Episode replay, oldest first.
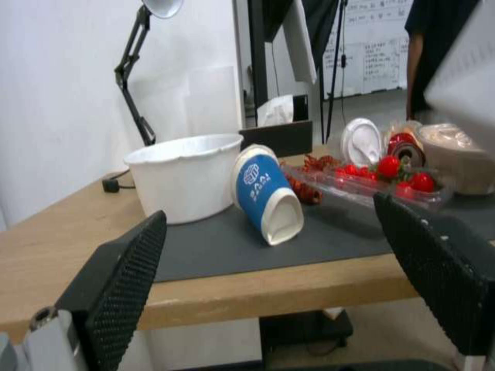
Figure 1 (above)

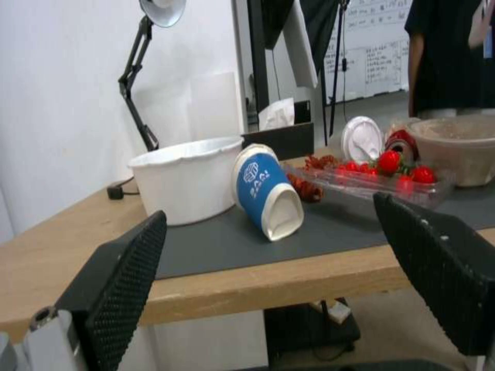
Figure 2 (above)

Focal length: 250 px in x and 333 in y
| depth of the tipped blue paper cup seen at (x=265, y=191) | 32.5 cm |
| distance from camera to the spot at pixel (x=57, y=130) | 87.1 cm |
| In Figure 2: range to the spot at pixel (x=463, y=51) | 122.6 cm |
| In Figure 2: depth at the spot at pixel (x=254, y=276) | 26.7 cm |
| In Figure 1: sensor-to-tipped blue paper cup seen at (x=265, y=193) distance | 32.3 cm |
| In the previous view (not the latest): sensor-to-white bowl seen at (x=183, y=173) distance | 38.5 cm |
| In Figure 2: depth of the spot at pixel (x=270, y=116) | 80.5 cm |
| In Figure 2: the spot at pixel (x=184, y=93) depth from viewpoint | 84.4 cm |
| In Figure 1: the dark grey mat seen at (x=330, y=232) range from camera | 33.6 cm |
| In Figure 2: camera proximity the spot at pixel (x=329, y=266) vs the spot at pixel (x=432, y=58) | the spot at pixel (x=329, y=266) |
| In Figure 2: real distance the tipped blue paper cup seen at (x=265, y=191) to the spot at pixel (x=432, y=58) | 148.3 cm |
